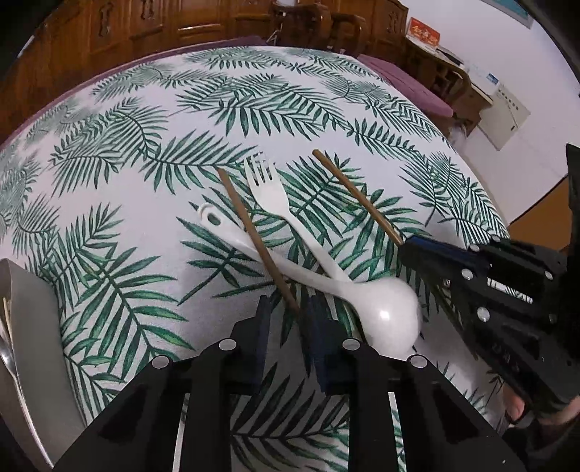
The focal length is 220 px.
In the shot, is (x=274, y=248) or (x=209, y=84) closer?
(x=274, y=248)

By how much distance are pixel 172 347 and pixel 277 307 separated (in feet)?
0.227

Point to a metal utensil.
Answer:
(7,356)

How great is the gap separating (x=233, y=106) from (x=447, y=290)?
10.47 inches

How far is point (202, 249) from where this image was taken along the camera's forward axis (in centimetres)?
13.8

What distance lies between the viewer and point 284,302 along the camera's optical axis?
13.3cm

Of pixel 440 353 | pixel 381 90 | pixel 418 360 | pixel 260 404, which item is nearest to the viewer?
pixel 418 360

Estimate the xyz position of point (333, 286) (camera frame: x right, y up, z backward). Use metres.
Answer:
(0.027, -0.024, -0.134)

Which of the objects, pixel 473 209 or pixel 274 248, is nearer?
pixel 274 248

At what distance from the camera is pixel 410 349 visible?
131 mm

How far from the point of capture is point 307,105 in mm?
236

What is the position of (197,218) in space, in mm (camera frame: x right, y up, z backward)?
(-65, 20, -147)

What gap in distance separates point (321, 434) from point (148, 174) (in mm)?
232

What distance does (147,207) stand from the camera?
0.470 ft

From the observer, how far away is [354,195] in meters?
0.179

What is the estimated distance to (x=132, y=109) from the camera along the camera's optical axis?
0.641ft

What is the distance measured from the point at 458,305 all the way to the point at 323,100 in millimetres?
281

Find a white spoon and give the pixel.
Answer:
[393,320]

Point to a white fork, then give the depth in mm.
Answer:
(270, 192), 161 mm

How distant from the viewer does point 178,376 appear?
0.062 meters
